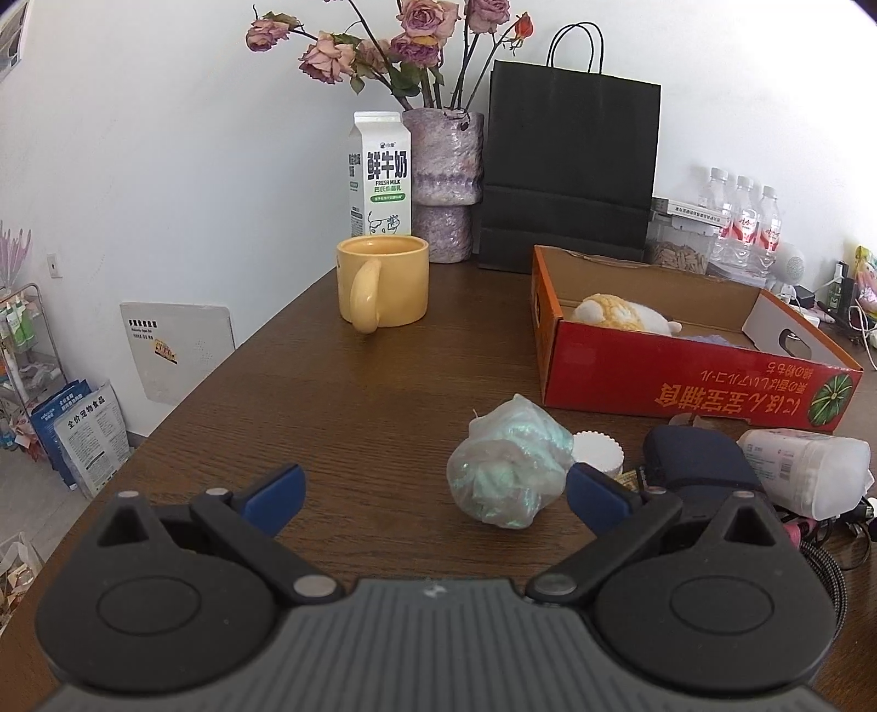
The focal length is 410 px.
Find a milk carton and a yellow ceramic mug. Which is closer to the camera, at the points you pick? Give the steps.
Milk carton: at (379, 159), depth ≈ 50.1 cm
Yellow ceramic mug: at (382, 270), depth ≈ 37.5 cm
Compare the depths: 37.5 < 50.1
Closer: yellow ceramic mug
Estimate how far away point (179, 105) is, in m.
0.630
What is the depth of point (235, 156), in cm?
68.1
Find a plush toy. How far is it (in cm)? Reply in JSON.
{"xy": [601, 310], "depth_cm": 30.7}
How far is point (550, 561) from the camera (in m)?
0.182
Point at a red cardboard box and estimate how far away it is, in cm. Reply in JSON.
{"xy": [787, 374], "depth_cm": 24.0}
